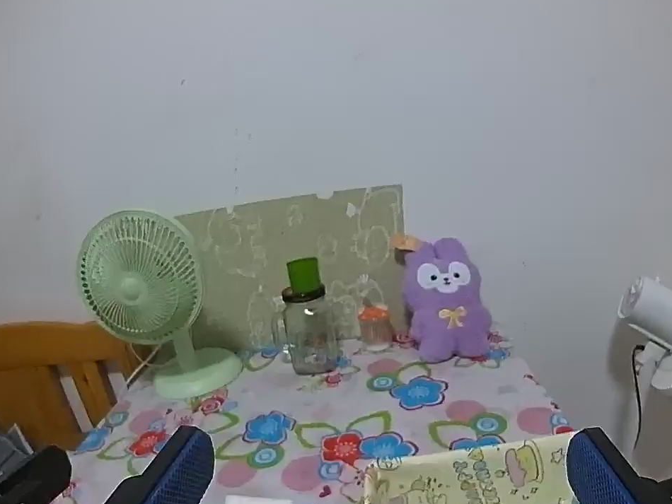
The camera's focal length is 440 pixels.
[request] Sweeping your eyes across from the left edge, would the pale yellow fabric box at (457, 488) be seen before or after the midpoint?
(A) before
(B) after
[reply] (B) after
[request] If this image were split down the middle into two tiles, which tile would lack the purple plush, right or left?
(A) left
(B) right
[reply] (A) left
